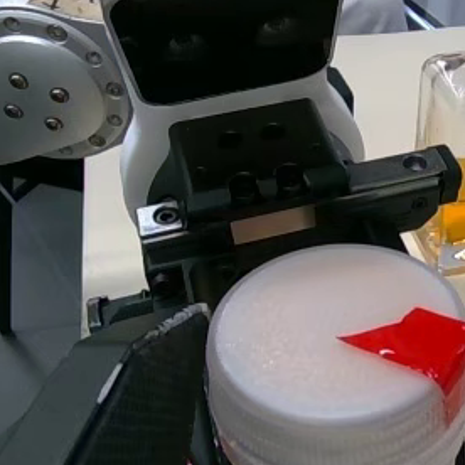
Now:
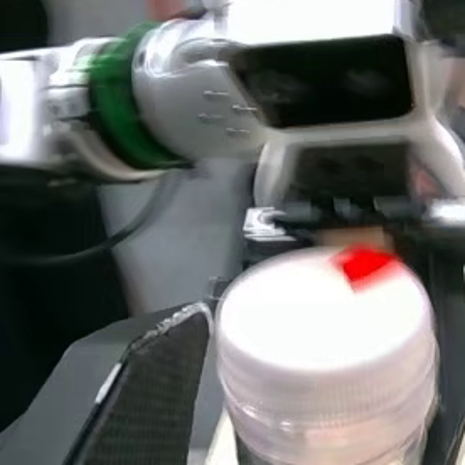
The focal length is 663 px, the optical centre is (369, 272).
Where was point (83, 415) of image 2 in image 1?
on the gripper
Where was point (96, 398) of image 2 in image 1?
on the gripper
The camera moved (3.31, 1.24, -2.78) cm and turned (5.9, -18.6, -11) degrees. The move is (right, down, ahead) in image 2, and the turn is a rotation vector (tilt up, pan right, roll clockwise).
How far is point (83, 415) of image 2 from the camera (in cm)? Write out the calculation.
In image 1: it moves with the camera, so can't triangulate
Estimated depth ≈ 6.5 cm
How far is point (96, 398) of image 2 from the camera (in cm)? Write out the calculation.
In image 1: it moves with the camera, so can't triangulate
Estimated depth ≈ 6.6 cm
